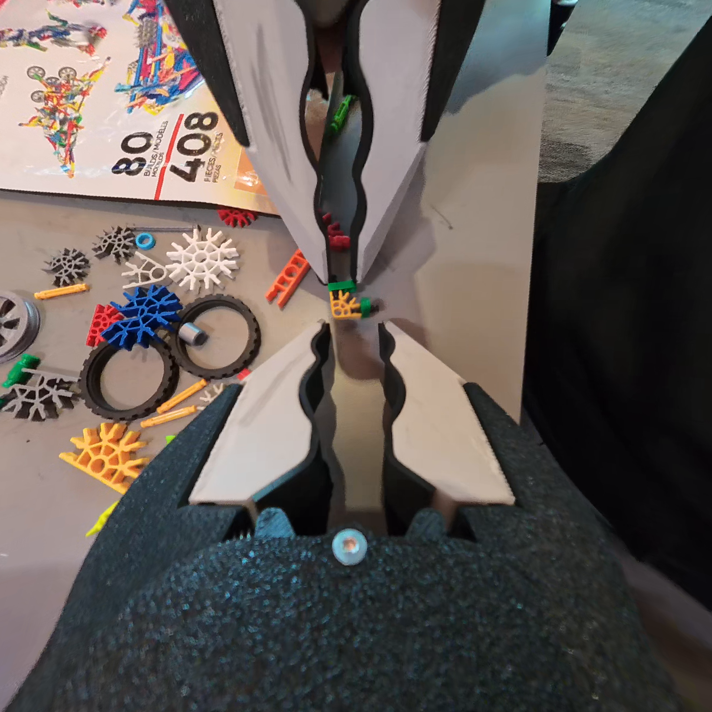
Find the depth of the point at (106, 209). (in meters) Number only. 0.176
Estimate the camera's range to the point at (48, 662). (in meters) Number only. 0.042
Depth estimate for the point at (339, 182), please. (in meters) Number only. 0.182
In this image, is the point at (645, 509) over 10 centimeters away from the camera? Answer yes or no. Yes
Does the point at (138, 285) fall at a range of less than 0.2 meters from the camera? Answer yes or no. Yes
